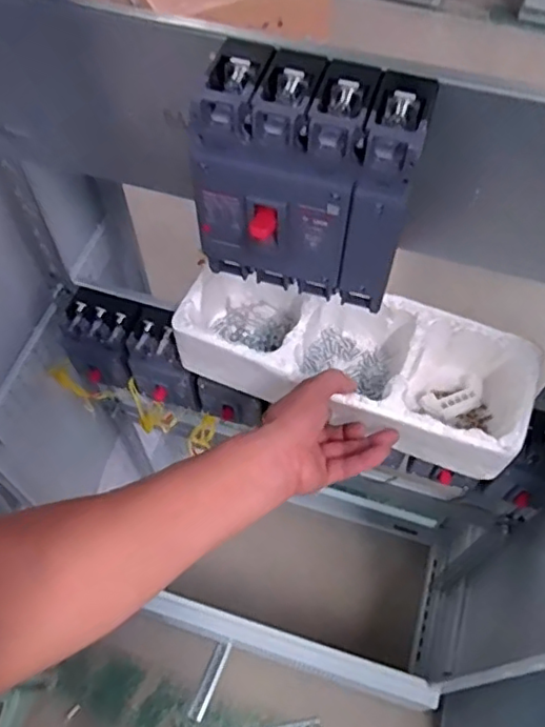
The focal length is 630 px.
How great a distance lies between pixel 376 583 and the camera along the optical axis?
1.44 metres

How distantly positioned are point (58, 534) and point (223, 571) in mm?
1091

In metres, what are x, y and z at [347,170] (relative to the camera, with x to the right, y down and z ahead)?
(0.046, -0.117, 0.383)

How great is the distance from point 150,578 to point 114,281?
0.57m

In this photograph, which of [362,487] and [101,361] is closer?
[101,361]

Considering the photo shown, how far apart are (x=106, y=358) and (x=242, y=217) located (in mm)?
346

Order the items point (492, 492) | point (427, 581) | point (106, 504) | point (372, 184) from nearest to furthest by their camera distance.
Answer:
point (372, 184) < point (106, 504) < point (492, 492) < point (427, 581)

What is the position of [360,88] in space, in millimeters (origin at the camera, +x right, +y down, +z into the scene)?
(55, -170, 391)

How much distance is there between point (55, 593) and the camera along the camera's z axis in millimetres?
380

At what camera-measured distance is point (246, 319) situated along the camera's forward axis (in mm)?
695

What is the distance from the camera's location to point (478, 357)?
2.039ft

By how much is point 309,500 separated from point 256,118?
119.8 cm

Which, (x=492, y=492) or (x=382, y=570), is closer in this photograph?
(x=492, y=492)

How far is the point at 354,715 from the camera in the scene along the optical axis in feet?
4.23

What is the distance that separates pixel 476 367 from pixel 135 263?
512 millimetres

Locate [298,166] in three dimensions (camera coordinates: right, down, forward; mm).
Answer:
(16, -122, 392)

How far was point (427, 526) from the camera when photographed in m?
1.49

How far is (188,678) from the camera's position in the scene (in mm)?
1326

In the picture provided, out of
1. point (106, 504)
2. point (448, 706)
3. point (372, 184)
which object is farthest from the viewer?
point (448, 706)

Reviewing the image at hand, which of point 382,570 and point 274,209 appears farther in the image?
point 382,570

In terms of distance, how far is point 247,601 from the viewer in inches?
55.86

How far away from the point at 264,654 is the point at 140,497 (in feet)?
3.22

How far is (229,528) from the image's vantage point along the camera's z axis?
45.9 centimetres
